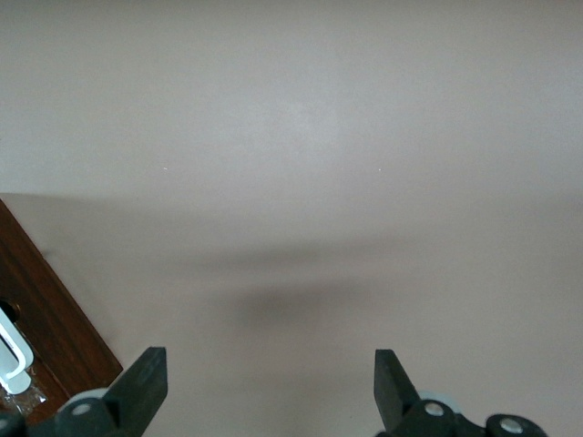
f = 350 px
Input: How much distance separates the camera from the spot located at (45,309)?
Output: Estimated at 531 mm.
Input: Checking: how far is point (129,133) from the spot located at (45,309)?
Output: I'd say 297 mm.
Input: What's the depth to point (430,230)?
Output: Approximately 570 mm.
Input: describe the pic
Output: A mostly bare pale grey surface with soft shadows, a dark brown wooden piece with a white looped part at the lower left, and two black gripper fingers at the bottom.
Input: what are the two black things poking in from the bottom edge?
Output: They're the fingers of the gripper.
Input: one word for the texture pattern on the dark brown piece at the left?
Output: Woodgrain
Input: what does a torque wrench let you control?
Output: How tightly a fastener is turned
